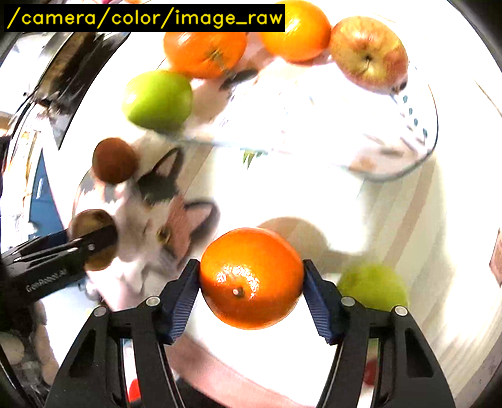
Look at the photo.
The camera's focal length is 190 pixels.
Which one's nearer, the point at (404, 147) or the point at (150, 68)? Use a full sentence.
Comparing the point at (404, 147) with the point at (150, 68), the nearer to the camera is the point at (404, 147).

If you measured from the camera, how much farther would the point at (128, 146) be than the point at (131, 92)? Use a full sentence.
The camera's distance to the point at (128, 146) is greater than its distance to the point at (131, 92) by 0.056 metres.

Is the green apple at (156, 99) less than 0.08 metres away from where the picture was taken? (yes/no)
No

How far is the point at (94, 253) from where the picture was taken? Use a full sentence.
Looking through the camera, the point at (94, 253) is about 0.115 metres away.

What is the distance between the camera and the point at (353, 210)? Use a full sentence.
The depth of the point at (353, 210) is 0.124 metres.

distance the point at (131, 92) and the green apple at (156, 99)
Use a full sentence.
The 3D distance between the point at (131, 92) and the green apple at (156, 99) comes to 0.025 metres.

